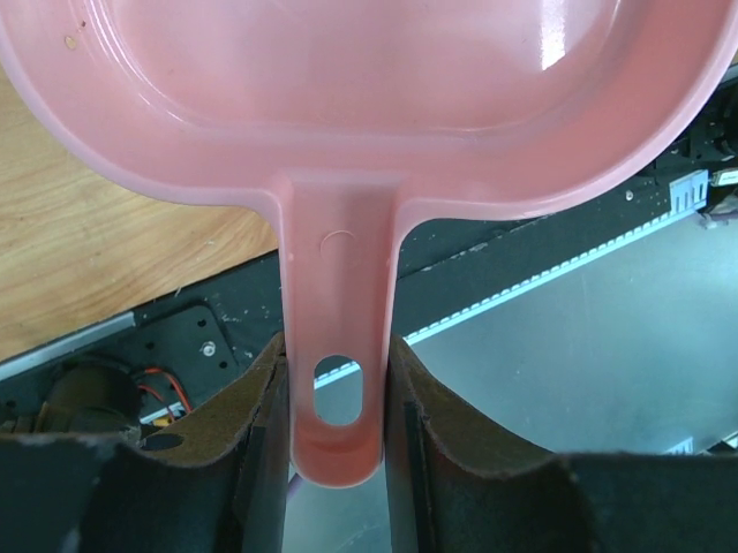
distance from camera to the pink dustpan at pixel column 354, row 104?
11.9 cm

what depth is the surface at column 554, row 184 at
10.2 cm

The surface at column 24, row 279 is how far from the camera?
31.5 cm

